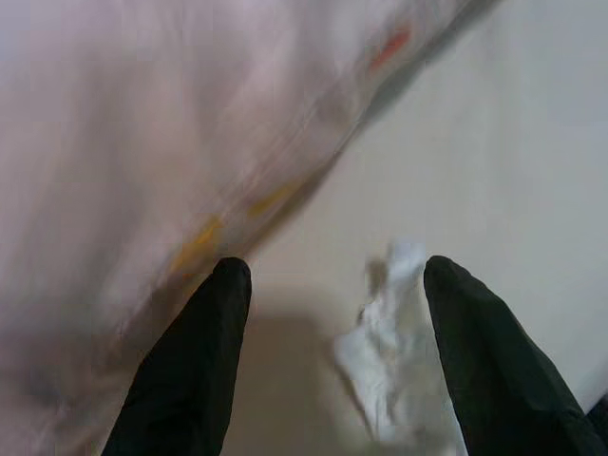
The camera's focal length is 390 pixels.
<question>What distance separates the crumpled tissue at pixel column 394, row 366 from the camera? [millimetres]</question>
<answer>around 125 millimetres</answer>
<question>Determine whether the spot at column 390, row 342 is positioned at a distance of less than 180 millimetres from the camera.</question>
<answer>yes</answer>
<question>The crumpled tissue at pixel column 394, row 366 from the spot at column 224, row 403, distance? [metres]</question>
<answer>around 0.069 metres</answer>
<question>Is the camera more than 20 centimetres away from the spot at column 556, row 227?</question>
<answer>no</answer>
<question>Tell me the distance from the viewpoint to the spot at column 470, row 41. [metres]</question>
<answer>around 0.177 metres</answer>
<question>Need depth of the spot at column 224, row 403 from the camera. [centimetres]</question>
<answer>around 7.3 centimetres</answer>
